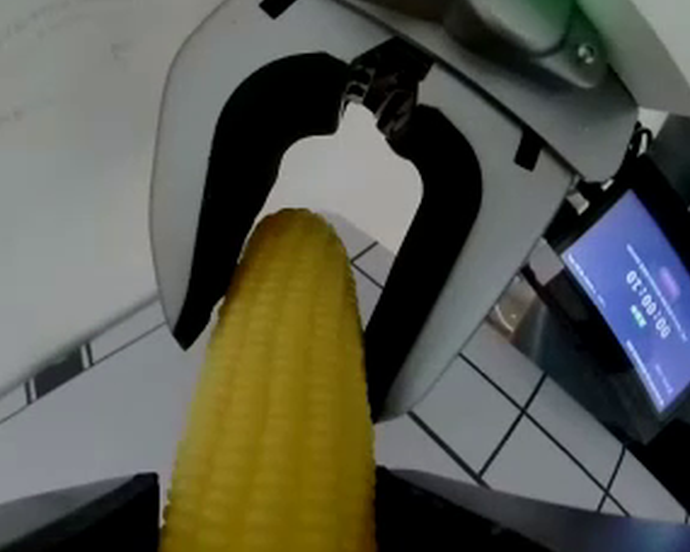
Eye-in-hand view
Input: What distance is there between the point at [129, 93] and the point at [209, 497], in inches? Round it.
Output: Around 6 inches
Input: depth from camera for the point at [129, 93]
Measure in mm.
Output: Around 123 millimeters
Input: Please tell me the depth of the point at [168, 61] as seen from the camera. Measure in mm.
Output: Around 129 millimeters
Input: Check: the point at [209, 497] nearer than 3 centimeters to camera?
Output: Nope
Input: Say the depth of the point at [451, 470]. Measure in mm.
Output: Around 171 millimeters
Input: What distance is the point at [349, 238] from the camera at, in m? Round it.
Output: Around 0.26 meters
